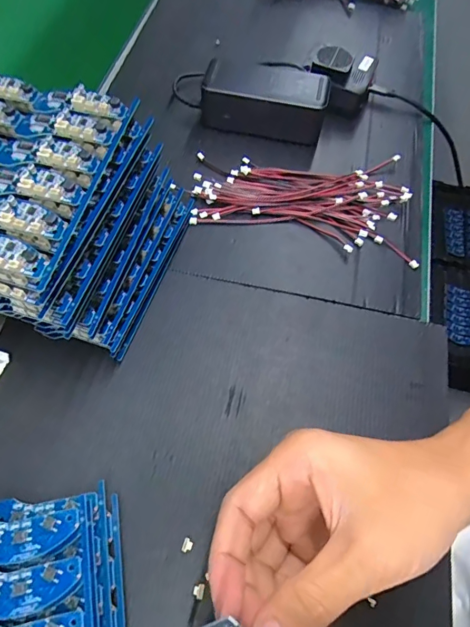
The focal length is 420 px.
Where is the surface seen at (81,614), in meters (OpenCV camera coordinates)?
(-0.085, 0.166, 0.233)

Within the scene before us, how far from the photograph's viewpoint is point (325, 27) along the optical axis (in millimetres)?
552

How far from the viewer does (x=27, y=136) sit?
0.274 m

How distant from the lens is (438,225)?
3.664 feet

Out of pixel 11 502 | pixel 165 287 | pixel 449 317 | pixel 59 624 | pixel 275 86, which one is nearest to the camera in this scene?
pixel 59 624

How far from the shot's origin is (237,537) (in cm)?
17.9

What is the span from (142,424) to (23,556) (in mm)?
104

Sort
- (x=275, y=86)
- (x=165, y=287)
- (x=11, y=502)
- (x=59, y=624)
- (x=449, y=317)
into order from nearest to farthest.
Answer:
(x=59, y=624) → (x=11, y=502) → (x=165, y=287) → (x=275, y=86) → (x=449, y=317)

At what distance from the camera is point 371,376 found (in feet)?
1.109

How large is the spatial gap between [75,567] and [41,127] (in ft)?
0.895

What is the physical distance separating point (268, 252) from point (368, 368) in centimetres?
13.4

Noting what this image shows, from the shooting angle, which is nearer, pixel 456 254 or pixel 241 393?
pixel 241 393

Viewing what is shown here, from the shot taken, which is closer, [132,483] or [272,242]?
[132,483]

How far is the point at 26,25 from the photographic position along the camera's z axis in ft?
2.939

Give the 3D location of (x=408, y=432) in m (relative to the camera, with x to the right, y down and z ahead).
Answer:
(0.127, 0.088, 0.310)

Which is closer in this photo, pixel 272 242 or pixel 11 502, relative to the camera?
pixel 11 502

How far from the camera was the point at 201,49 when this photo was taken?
0.524 meters

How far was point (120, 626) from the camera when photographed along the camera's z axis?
9.96 inches

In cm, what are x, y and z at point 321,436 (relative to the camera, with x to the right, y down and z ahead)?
(3.9, 5.6, 19.2)

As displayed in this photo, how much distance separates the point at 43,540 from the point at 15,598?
0.098 ft

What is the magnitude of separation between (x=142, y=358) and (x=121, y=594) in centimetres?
15.6

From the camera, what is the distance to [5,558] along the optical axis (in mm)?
242

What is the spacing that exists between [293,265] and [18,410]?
252 millimetres
